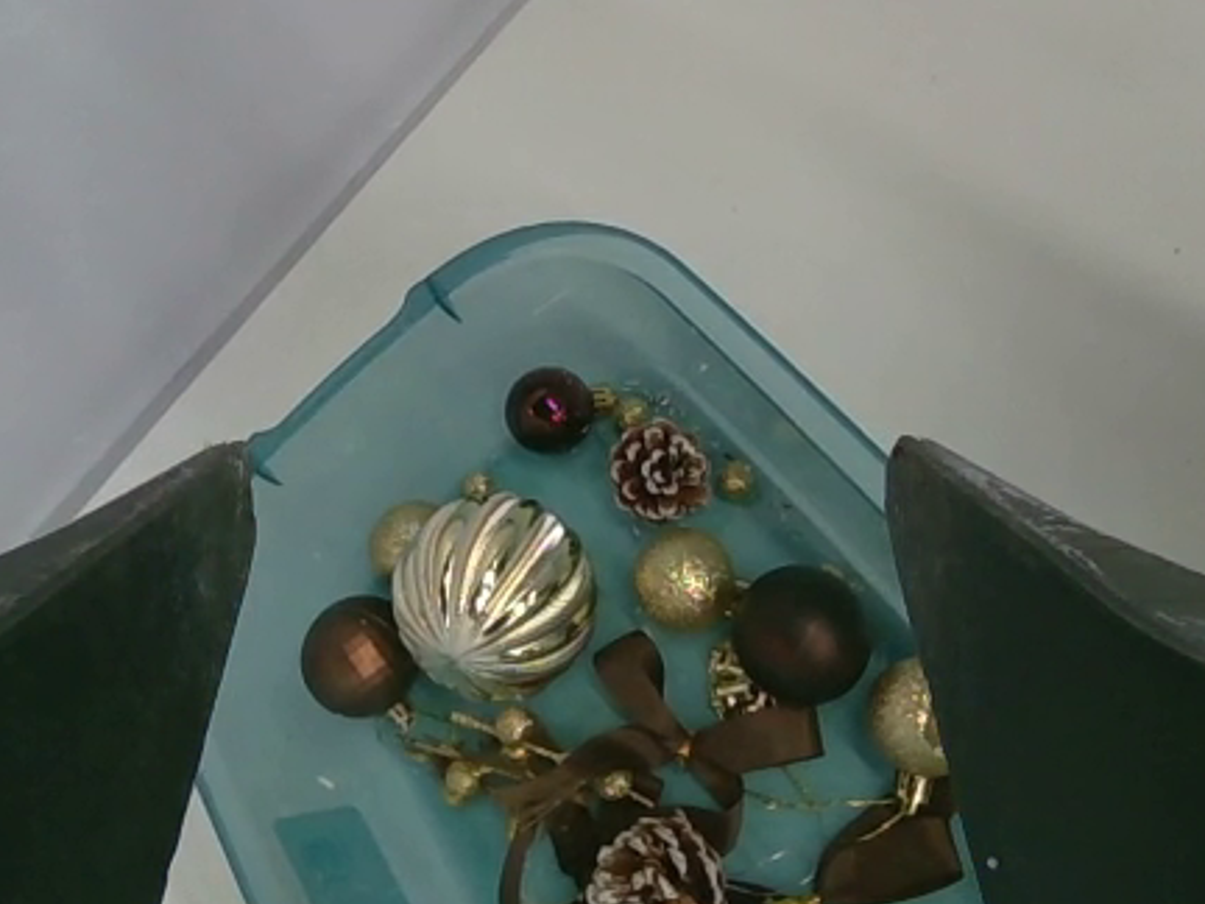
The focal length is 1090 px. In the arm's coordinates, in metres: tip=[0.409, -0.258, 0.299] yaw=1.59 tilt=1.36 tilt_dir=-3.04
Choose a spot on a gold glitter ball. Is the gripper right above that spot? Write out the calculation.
Gold glitter ball: at (687, 590)
Spot straight below the gripper: (867, 707)
Error right in the picture ≈ -0.058 m
Error up in the picture ≈ 0.044 m
Picture right, in the arm's axes = (cos(yaw), sin(yaw)) = (cos(1.59), sin(1.59)) = (-0.019, 1.000)
Picture up, in the arm's axes = (-sin(yaw), cos(yaw)) = (-1.000, -0.019)
Move = error right × picture right + error up × picture up = -0.058 × (-0.019, 1.000) + 0.044 × (-1.000, -0.019) = (-0.043, -0.059) m
Target = tip + move = (0.409, -0.258) + (-0.043, -0.059) = (0.366, -0.317) m
Distance to move = √((-0.043)² + (-0.059)²) = 0.073 m
Lined up (within 0.02 m)? 0.073 ≥ 0.02, so no
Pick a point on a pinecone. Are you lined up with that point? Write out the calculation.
Pinecone: at (656, 897)
Spot straight below the gripper: (867, 707)
Error right in the picture ≈ -0.072 m
Error up in the picture ≈ -0.056 m
Picture right, in the arm's axes = (cos(yaw), sin(yaw)) = (cos(1.59), sin(1.59)) = (-0.019, 1.000)
Picture up, in the arm's axes = (-sin(yaw), cos(yaw)) = (-1.000, -0.019)
Move = error right × picture right + error up × picture up = -0.072 × (-0.019, 1.000) + (-0.056) × (-1.000, -0.019) = (0.057, -0.071) m
Target = tip + move = (0.409, -0.258) + (0.057, -0.071) = (0.466, -0.329) m
Distance to move = √(0.057² + (-0.071)²) = 0.091 m
Lined up (within 0.02 m)? 0.091 ≥ 0.02, so no
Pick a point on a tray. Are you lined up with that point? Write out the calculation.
Tray: at (364, 871)
Spot straight below the gripper: (867, 707)
Error right in the picture ≈ -0.183 m
Error up in the picture ≈ -0.047 m
Picture right, in the arm's axes = (cos(yaw), sin(yaw)) = (cos(1.59), sin(1.59)) = (-0.019, 1.000)
Picture up, in the arm's axes = (-sin(yaw), cos(yaw)) = (-1.000, -0.019)
Move = error right × picture right + error up × picture up = -0.183 × (-0.019, 1.000) + (-0.047) × (-1.000, -0.019) = (0.050, -0.182) m
Target = tip + move = (0.409, -0.258) + (0.050, -0.182) = (0.459, -0.440) m
Distance to move = √(0.050² + (-0.182)²) = 0.189 m
Lined up (within 0.02 m)? 0.189 ≥ 0.02, so no
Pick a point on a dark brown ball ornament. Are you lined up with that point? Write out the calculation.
Dark brown ball ornament: at (358, 668)
Spot straight below the gripper: (867, 707)
Error right in the picture ≈ -0.190 m
Error up in the picture ≈ 0.025 m
Picture right, in the arm's axes = (cos(yaw), sin(yaw)) = (cos(1.59), sin(1.59)) = (-0.019, 1.000)
Picture up, in the arm's axes = (-sin(yaw), cos(yaw)) = (-1.000, -0.019)
Move = error right × picture right + error up × picture up = -0.190 × (-0.019, 1.000) + 0.025 × (-1.000, -0.019) = (-0.021, -0.190) m
Target = tip + move = (0.409, -0.258) + (-0.021, -0.190) = (0.388, -0.448) m
Distance to move = √((-0.021)² + (-0.190)²) = 0.191 m
Lined up (within 0.02 m)? 0.191 ≥ 0.02, so no
